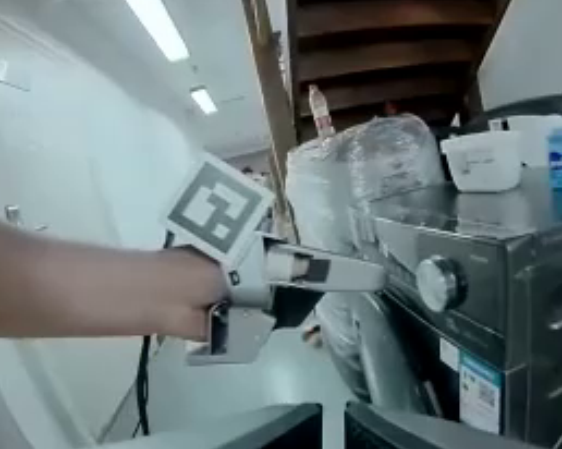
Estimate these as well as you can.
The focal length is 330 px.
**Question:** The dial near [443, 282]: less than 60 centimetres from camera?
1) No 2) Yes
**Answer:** 2

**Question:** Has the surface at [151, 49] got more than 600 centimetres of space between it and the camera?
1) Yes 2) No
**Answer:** 2

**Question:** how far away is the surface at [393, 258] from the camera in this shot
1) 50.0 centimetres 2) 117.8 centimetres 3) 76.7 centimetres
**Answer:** 1

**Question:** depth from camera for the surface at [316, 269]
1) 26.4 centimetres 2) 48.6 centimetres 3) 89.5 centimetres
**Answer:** 1

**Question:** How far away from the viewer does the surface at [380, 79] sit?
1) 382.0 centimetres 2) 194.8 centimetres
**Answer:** 2

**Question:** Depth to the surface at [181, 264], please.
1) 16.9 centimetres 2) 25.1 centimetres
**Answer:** 2

